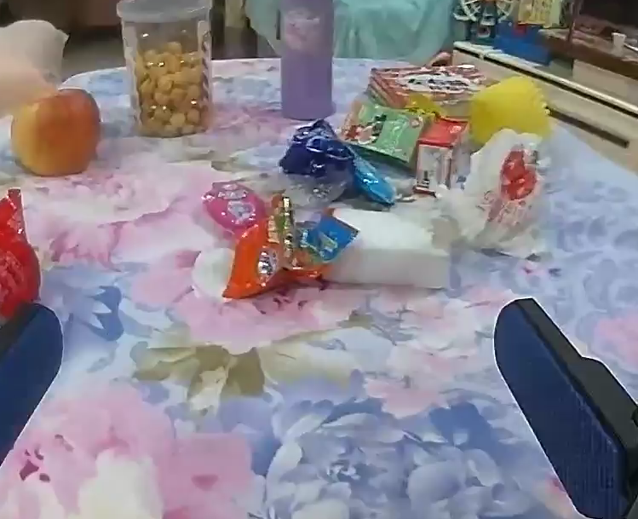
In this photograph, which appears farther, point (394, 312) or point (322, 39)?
point (322, 39)

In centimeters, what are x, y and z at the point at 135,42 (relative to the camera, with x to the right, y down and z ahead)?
(-18.7, -21.6, 47.6)

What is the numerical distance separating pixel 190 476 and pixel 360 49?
6.288ft

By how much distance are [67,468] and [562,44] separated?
1.801 meters

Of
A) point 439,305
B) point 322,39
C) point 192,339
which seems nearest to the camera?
point 192,339

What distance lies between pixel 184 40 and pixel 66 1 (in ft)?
11.377

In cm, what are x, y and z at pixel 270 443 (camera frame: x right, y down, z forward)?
(-2.1, 8.5, 23.1)

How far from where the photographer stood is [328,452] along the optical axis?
0.746 feet

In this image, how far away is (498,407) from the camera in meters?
0.247

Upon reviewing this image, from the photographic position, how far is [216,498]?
0.669ft

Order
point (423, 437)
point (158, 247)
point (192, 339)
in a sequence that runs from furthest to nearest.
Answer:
point (158, 247) > point (192, 339) > point (423, 437)

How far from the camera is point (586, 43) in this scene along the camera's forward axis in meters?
1.462

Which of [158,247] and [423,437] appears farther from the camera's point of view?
[158,247]

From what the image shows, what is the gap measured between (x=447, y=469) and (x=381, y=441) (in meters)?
0.034

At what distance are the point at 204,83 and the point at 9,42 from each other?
1562mm

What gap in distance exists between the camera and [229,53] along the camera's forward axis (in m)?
2.655

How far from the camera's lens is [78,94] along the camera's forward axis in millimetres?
441

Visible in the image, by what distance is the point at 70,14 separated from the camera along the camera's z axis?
10.378 feet

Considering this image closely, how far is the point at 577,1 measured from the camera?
1.509 meters

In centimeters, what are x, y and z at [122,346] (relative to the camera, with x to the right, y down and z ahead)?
(-10.7, 5.1, 27.6)

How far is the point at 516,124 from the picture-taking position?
0.503 m

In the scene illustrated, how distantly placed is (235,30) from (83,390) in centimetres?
267.8

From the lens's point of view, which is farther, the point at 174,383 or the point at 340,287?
the point at 340,287
